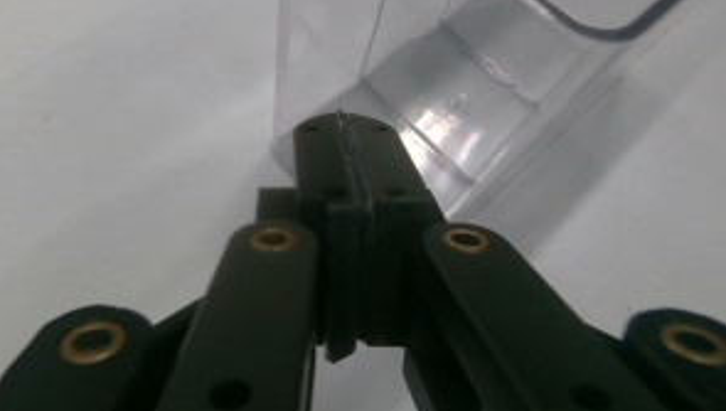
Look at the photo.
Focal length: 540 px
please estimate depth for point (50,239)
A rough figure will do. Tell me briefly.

0.14 metres, roughly.

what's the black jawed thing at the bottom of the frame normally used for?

It's a gripper, used for grasping and holding objects.

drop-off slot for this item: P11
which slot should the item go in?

It should go in slot P11.

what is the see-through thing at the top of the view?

It's a clear plastic container.

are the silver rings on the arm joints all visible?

The rings are brass-coloured, not silver.

